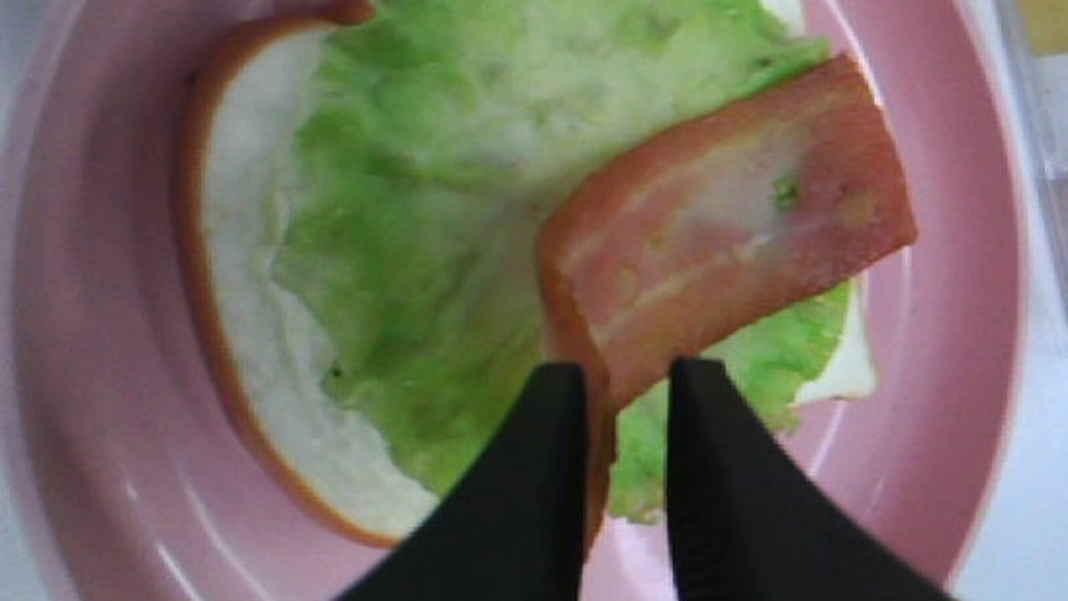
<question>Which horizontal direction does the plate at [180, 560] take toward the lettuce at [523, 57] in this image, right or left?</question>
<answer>Right</answer>
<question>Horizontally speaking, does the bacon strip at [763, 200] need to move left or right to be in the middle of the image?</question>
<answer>Left</answer>
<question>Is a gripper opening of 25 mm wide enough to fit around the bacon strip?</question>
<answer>No</answer>
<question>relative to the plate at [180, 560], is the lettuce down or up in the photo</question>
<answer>Up</answer>
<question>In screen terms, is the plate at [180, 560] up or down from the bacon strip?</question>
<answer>Down</answer>
